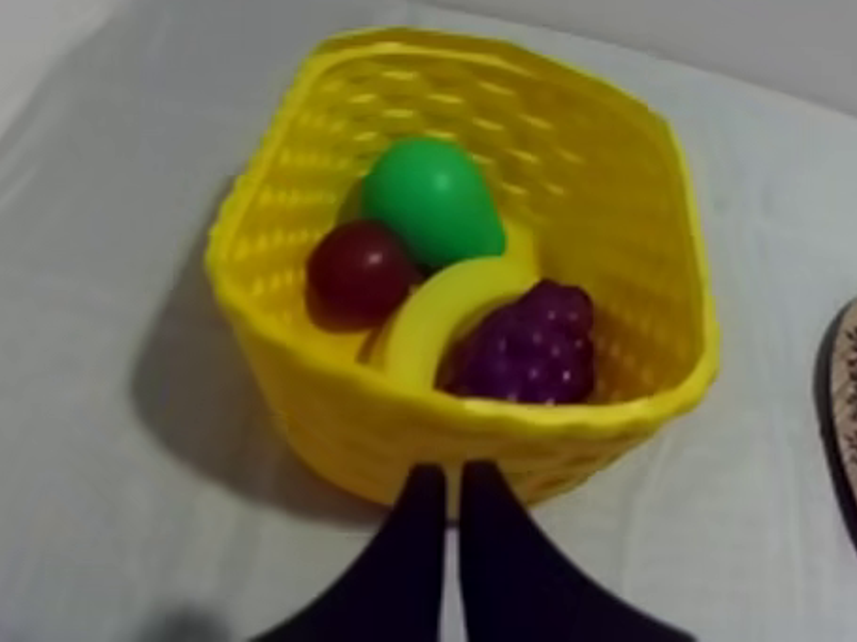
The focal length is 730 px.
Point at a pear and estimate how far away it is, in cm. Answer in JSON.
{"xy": [432, 198], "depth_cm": 35.7}
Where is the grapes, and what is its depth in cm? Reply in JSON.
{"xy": [530, 347], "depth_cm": 28.7}
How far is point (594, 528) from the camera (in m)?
0.30
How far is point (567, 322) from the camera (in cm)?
30.0
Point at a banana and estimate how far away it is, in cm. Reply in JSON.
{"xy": [436, 311], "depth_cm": 33.5}
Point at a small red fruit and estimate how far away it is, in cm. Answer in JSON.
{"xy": [356, 270], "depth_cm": 33.5}
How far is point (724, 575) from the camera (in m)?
0.29
